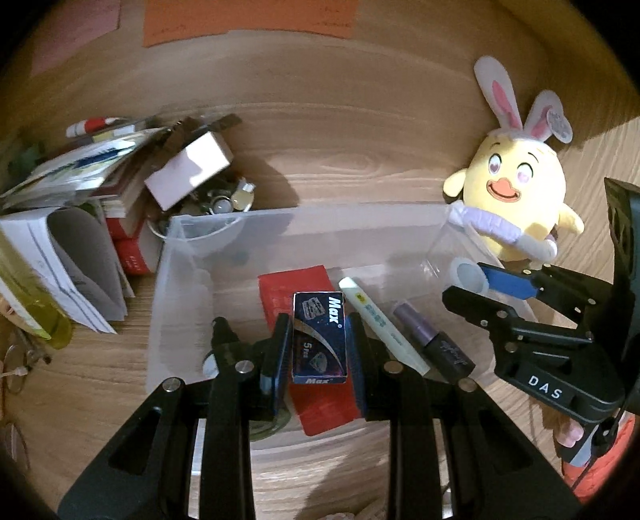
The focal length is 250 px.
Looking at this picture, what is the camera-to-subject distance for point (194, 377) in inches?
4.90

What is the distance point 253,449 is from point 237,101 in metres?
0.293

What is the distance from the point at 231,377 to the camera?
0.231 feet

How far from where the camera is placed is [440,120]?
250mm

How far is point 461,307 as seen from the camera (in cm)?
13.7

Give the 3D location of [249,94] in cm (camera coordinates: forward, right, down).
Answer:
(19.2, -6.9, -16.0)

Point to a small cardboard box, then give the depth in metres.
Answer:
(190, 168), 0.167 metres

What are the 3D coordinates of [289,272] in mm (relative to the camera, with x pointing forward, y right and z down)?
(192, -24, 10)

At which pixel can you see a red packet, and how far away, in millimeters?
[294,280], 188 millimeters

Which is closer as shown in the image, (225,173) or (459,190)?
(225,173)

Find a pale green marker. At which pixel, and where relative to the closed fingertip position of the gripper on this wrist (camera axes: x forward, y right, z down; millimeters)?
[376, 316], offset (56, 45, 11)

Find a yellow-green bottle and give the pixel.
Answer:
[28, 304]

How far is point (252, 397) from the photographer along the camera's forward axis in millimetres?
68

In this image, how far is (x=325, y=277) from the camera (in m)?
0.193

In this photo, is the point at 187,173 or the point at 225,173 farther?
the point at 225,173

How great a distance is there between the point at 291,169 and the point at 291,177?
12 millimetres

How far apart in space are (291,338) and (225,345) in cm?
5.8

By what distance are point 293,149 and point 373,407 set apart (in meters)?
0.253

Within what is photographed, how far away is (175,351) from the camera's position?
0.110 meters

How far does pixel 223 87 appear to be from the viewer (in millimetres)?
180

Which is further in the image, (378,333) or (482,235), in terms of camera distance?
(482,235)

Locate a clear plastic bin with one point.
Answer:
[168, 256]
